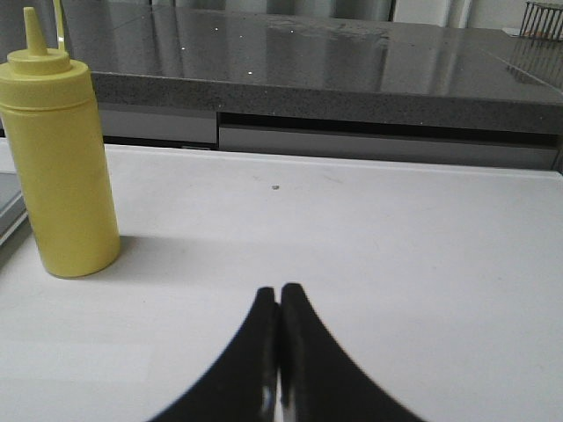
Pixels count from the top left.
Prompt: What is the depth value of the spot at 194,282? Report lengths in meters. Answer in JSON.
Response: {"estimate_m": 0.358}

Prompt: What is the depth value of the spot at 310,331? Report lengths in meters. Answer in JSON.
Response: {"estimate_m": 0.088}

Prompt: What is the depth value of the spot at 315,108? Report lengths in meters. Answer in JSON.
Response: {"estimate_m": 0.545}

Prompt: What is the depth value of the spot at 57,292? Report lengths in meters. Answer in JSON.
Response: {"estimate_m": 0.339}

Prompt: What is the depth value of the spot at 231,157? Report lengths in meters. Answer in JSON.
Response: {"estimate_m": 0.569}

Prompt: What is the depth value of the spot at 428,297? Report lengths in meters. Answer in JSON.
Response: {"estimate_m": 0.360}

